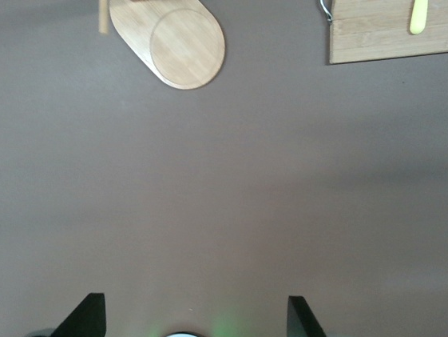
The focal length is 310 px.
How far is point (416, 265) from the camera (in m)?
0.640
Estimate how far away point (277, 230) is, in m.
0.633
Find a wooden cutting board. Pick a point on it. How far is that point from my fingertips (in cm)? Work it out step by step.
Where the fingertips would meet: pixel (197, 312), depth ≈ 16.4 cm
Wooden cutting board: pixel (176, 36), depth ≈ 52.4 cm
Forward = object depth - fingertip depth = 52.4 - 16.4 = 36.0 cm
Right of the fingertips ≈ -5.9 cm
Down from the fingertips ≈ -33.3 cm
Total distance = sqrt(forward^2 + right^2 + down^2) = sqrt(36.0^2 + (-5.9)^2 + (-33.3)^2) = 49.4 cm
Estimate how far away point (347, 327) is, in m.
0.697
